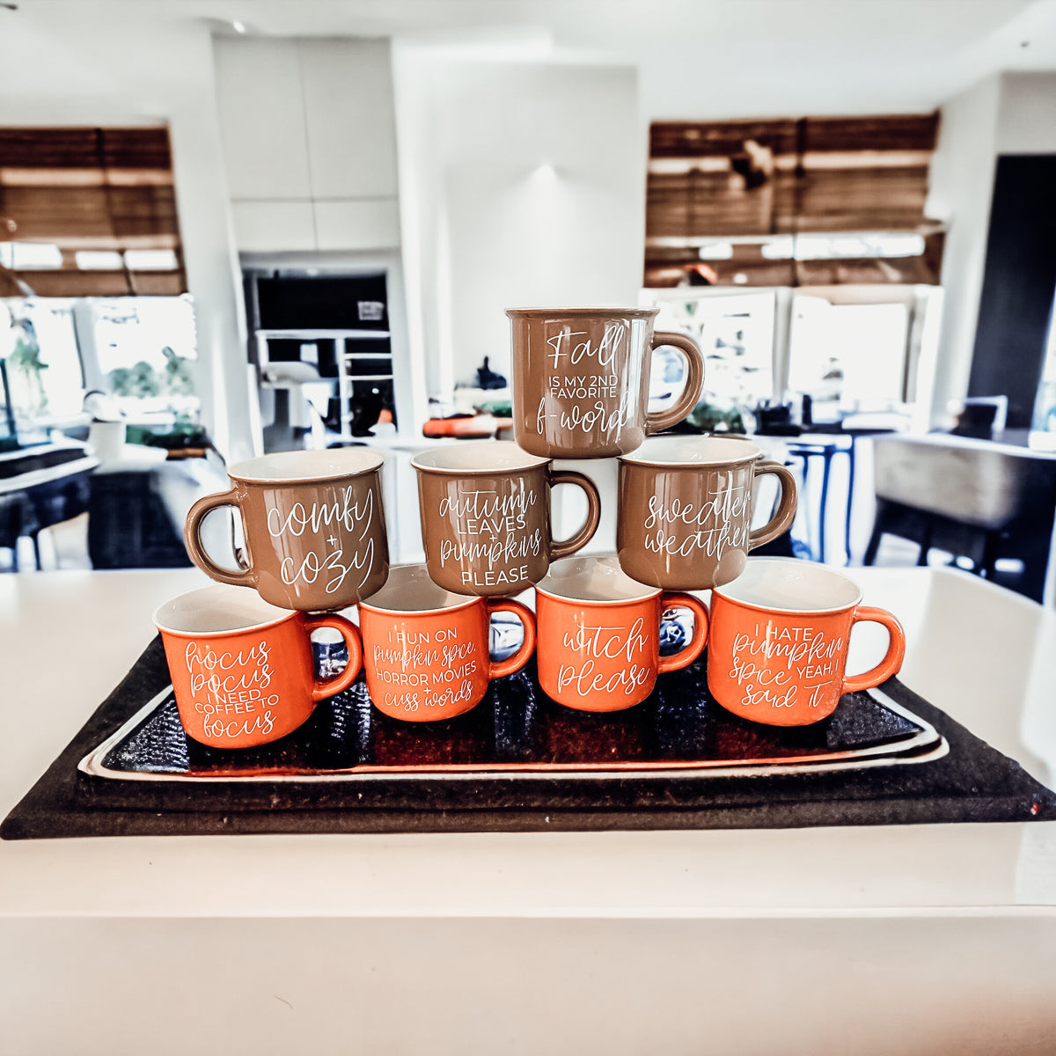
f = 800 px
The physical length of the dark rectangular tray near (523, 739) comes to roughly 20 in.
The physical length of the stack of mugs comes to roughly 16 in.
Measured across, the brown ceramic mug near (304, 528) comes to 5 in.
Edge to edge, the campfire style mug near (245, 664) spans 4 in.
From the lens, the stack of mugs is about 19 in away.
